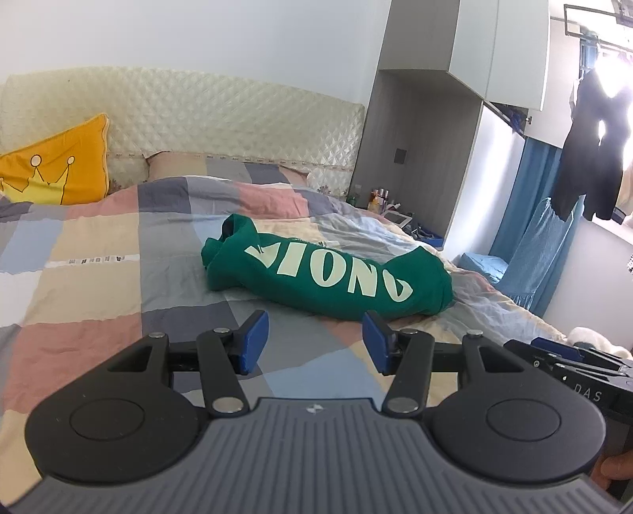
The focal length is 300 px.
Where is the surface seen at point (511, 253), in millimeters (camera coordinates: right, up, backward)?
(1404, -37, -1830)

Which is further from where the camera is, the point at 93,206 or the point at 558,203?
the point at 558,203

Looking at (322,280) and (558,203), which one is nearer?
(322,280)

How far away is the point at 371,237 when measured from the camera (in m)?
1.034

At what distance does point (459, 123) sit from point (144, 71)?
152.9 centimetres

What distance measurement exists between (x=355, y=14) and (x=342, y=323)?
1532 millimetres

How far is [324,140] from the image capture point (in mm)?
1397

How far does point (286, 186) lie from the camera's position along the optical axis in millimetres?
1129

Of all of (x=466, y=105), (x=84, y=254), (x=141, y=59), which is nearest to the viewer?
(x=84, y=254)

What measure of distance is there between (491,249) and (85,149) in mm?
2431

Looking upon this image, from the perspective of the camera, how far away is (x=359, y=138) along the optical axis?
1.502 m

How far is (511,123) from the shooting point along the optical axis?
1451 mm

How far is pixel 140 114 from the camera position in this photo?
3.090 ft

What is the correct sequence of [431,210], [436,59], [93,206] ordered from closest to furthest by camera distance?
[93,206]
[436,59]
[431,210]

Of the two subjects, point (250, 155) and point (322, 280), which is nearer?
point (322, 280)

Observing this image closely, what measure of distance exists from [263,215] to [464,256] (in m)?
1.286

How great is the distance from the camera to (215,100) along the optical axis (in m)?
1.082

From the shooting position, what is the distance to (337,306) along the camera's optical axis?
1.823 feet

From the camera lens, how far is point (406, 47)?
3.935 feet

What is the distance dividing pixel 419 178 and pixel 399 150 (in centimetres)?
20.8

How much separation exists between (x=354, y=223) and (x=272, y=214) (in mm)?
310

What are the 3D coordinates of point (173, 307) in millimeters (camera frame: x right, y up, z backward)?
(-253, -105, -480)

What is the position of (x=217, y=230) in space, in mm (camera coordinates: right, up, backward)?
(-283, 50, -825)
